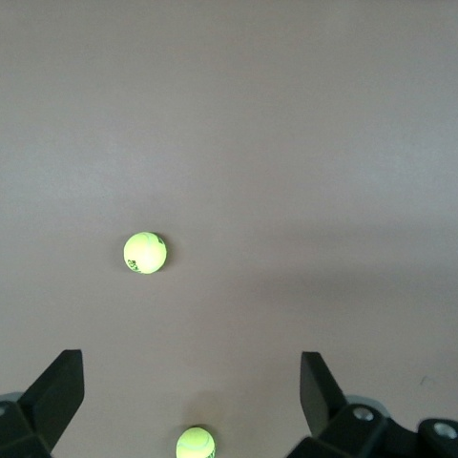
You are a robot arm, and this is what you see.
Need to align with the tennis ball at (145, 247): what's my horizontal and vertical correction?
=> 9.9 centimetres to the left; 0.3 centimetres up
Work out how far the tennis ball at (145, 247) is from the camera's viewpoint.
=> about 58.1 centimetres
